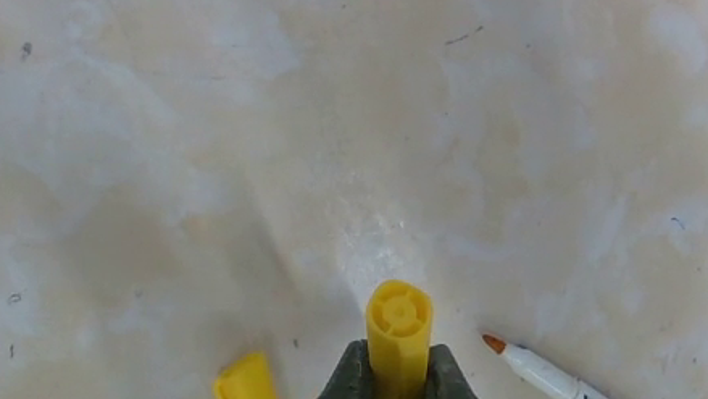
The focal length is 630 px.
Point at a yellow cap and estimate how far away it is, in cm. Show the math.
Pixel: (400, 312)
Edges: (370, 357), (426, 363)
Size in pixels = √((426 - 370)² + (363 - 357)²) = 56 px
Real size ≈ 1.1 cm
Depth = focal length · real size / size in pixels = 630 · 1.1 / 56 = 12.4 cm
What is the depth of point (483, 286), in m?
0.184
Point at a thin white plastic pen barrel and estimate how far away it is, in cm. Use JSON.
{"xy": [570, 391], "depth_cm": 19.2}
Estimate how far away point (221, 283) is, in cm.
15.8
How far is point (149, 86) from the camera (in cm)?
14.4
